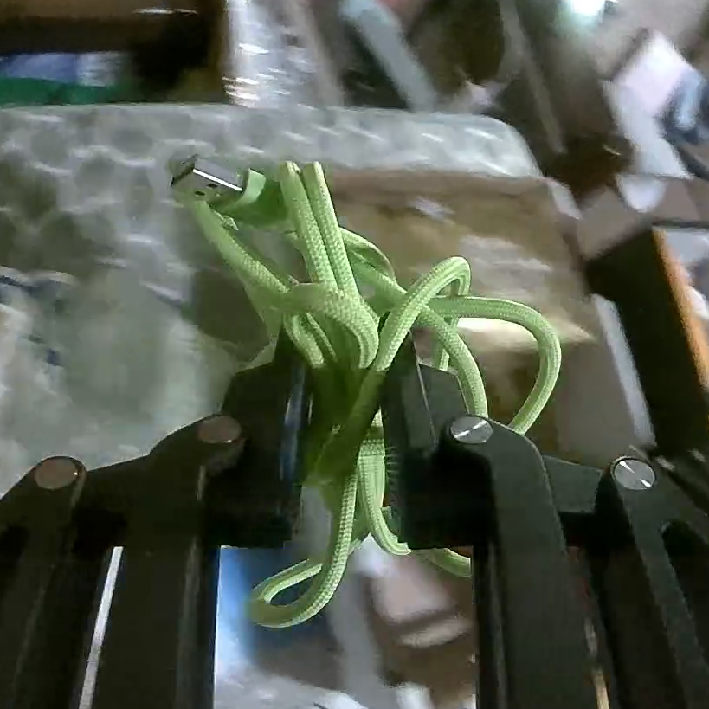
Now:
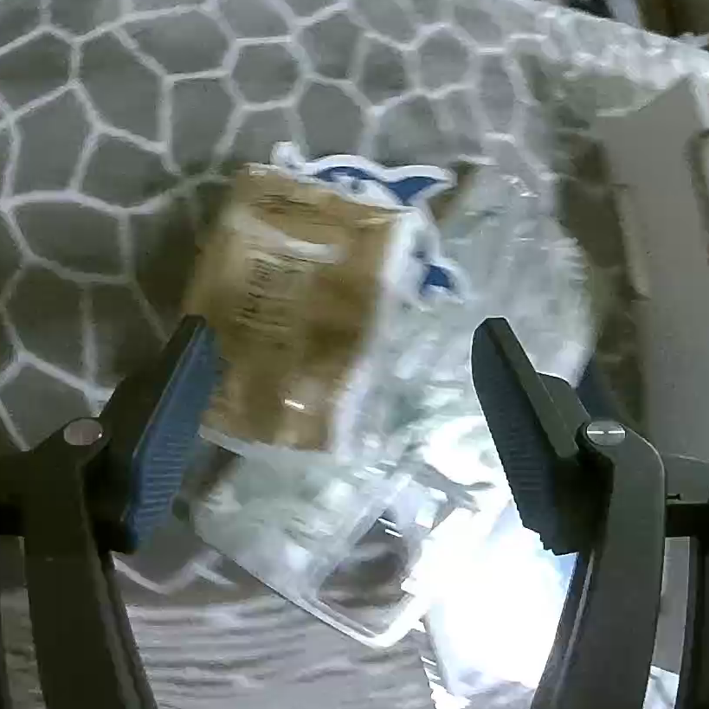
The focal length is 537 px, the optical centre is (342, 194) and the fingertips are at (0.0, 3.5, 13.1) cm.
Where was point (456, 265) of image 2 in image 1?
[67, 348]
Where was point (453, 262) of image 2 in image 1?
[64, 346]
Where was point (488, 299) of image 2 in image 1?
[89, 376]
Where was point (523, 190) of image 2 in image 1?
[147, 283]
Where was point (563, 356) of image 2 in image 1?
[159, 422]
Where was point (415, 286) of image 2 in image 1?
[33, 366]
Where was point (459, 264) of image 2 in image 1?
[68, 348]
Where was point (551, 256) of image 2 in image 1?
[161, 338]
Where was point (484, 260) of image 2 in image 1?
[92, 343]
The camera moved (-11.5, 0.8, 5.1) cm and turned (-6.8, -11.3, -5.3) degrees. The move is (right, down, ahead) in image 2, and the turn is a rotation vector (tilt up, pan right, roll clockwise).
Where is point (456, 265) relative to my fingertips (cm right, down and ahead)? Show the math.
Match in image 1: (67, 348)
Lens distortion: too large to triangulate
Depth ≈ 17.6 cm
Right of the camera = (x - centre x) × depth / focal length = (456 - 342) × 17.6 / 537 = 3.7 cm
Down from the camera = (y - centre y) × depth / focal length = (265 - 194) × 17.6 / 537 = 2.3 cm
Offset = (right, down, depth) - fingertips = (3.7, 2.3, 17.6) - (0.0, 3.5, 13.1) = (3.7, -1.2, 4.5) cm
Would closing now pinch that exact spot? no
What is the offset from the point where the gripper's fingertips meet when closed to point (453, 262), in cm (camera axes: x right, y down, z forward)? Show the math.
Match in image 1: (64, 346)
Lens distortion: too large to triangulate
Depth ≈ 17.6 cm
Right of the camera = (x - centre x) × depth / focal length = (453 - 342) × 17.6 / 537 = 3.6 cm
Down from the camera = (y - centre y) × depth / focal length = (262 - 194) × 17.6 / 537 = 2.2 cm
Offset = (right, down, depth) - fingertips = (3.6, 2.2, 17.6) - (0.0, 3.5, 13.1) = (3.6, -1.3, 4.5) cm
Would closing now pinch that exact spot? no
